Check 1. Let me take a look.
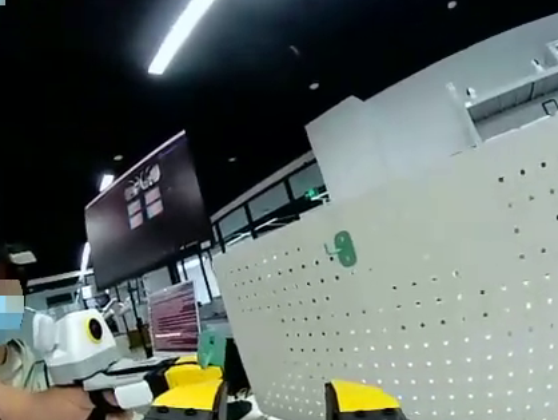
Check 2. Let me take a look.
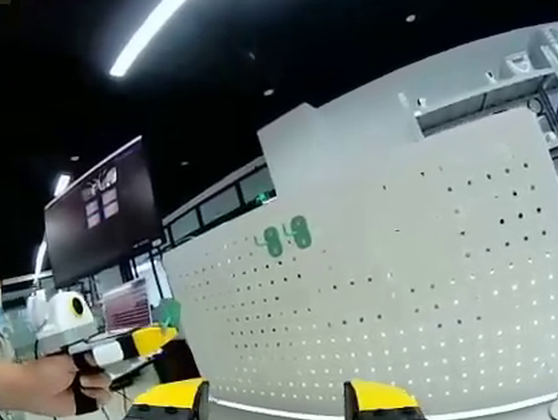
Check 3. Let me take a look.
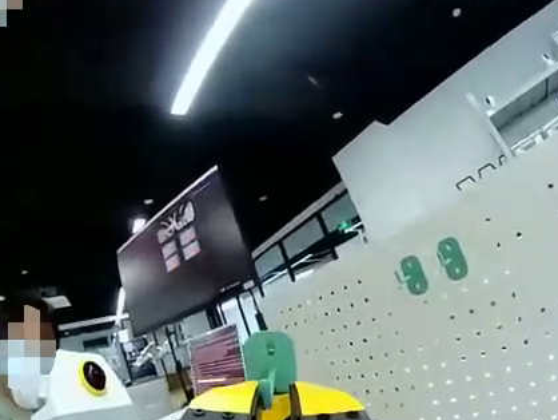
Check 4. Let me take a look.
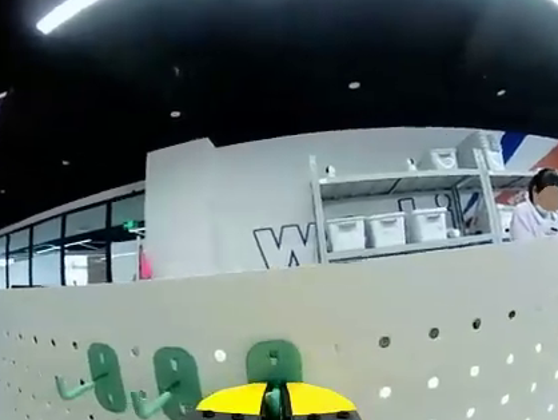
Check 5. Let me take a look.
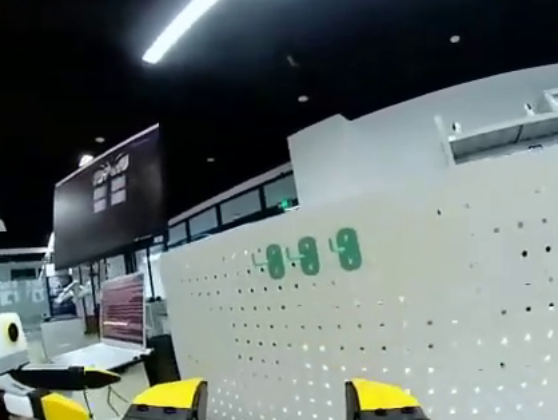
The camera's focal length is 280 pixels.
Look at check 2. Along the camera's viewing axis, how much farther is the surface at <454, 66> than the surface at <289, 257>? 180.1 cm
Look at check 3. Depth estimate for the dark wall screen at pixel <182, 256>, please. 78.8 cm
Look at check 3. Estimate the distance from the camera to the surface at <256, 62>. 204.0 cm
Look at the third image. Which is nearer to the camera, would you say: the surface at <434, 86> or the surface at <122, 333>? the surface at <434, 86>
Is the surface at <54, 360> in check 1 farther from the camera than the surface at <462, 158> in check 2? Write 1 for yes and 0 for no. 0
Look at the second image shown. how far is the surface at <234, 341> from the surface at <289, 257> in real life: 21.5 cm
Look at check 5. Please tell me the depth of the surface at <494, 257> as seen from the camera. 19.8 cm
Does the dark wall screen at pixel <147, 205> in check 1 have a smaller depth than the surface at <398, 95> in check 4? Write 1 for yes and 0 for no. 1
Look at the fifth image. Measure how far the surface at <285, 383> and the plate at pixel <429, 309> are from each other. 22.1 cm
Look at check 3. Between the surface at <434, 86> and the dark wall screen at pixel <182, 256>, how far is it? 302.7 cm
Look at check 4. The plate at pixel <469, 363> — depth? 10.1 cm
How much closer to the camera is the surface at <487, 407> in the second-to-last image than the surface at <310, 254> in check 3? 437.1 cm
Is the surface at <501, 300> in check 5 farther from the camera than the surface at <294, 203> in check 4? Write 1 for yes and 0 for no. 0
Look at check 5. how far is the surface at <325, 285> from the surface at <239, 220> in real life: 433.3 cm
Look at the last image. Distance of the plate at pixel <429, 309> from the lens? 23.2 cm
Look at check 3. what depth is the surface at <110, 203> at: 273.4 cm
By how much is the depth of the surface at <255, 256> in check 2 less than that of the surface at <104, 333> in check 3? 398.1 cm
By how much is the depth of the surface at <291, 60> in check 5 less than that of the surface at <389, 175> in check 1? 43.3 cm
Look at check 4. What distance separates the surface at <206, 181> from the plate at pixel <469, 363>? 278.1 cm
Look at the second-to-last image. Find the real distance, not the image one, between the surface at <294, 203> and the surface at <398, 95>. 151.5 cm
